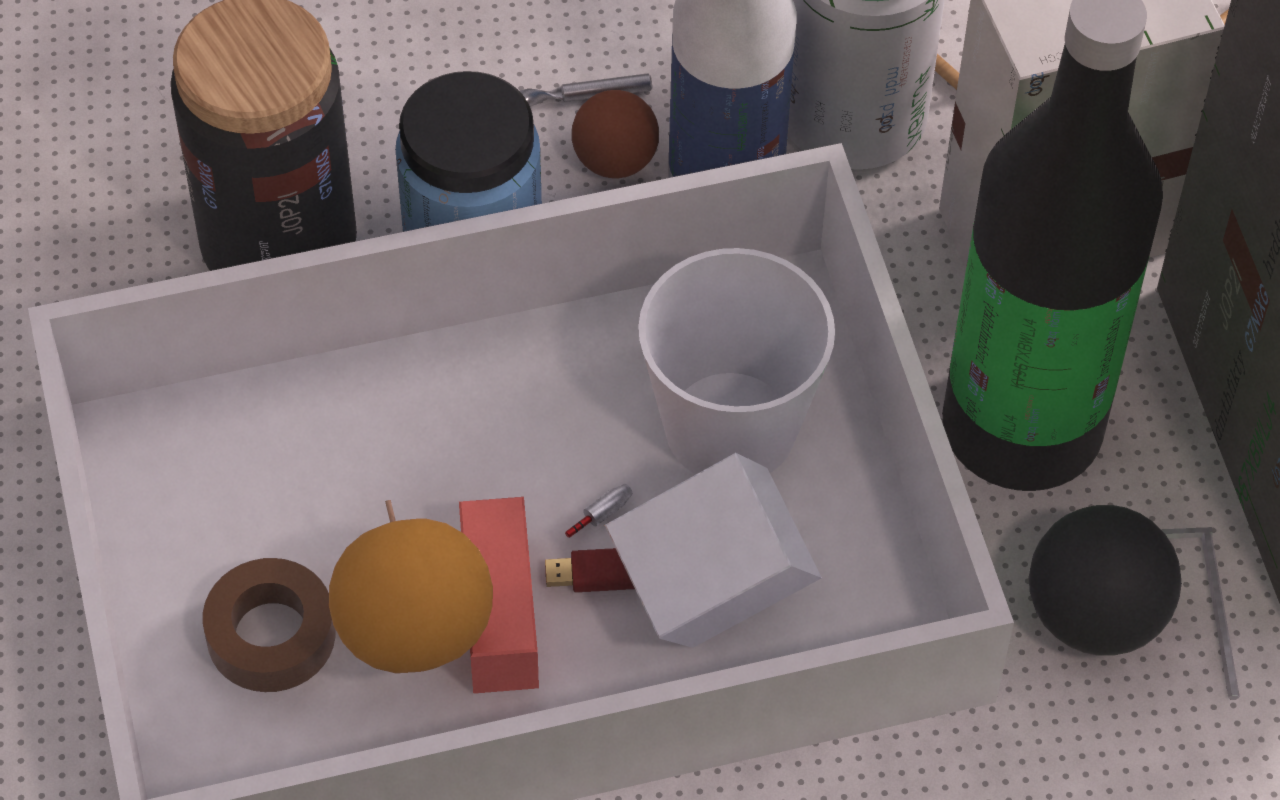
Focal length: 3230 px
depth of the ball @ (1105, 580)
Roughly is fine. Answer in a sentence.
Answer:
From the viewpoint of this photo, the ball @ (1105, 580) is 139 cm away.
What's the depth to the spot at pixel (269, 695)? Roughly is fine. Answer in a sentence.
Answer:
The camera is separated from the spot at pixel (269, 695) by 143 cm.
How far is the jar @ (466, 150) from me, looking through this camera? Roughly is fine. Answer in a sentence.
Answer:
The estimated depth of the jar @ (466, 150) from the camera is 146 cm.
